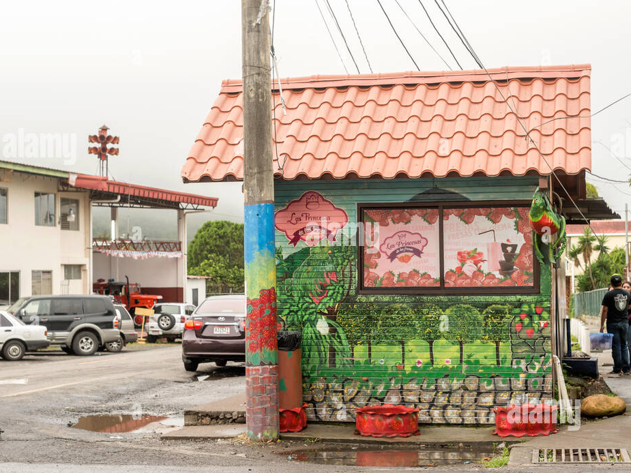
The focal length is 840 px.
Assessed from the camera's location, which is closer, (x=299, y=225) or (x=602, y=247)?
(x=299, y=225)

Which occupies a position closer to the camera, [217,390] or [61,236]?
[217,390]

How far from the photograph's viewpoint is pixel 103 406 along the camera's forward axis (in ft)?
45.4

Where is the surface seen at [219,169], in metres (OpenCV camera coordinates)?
(-1.21, -0.85, 10.82)

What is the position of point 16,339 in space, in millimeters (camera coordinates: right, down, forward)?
(-9024, 3121, 25659)

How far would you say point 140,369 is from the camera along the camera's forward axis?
779 inches

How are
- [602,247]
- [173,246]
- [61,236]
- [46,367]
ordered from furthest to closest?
1. [602,247]
2. [173,246]
3. [61,236]
4. [46,367]

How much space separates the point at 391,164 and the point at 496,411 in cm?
328

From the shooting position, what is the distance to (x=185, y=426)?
446 inches

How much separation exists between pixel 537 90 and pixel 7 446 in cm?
794

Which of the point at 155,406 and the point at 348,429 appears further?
the point at 155,406

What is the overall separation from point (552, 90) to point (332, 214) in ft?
11.0

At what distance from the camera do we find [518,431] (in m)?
9.76

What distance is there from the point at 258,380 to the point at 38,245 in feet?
97.1

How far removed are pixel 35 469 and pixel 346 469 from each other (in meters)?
3.07

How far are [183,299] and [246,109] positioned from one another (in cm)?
3781

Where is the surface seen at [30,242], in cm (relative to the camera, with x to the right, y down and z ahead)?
(-1220, 29, 3658)

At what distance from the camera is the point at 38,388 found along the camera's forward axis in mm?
15478

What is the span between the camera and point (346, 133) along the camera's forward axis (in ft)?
36.2

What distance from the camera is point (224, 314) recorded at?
736 inches

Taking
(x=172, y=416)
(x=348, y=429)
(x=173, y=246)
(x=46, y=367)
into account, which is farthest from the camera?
(x=173, y=246)

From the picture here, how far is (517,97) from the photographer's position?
1109 cm

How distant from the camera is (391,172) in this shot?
10.3m
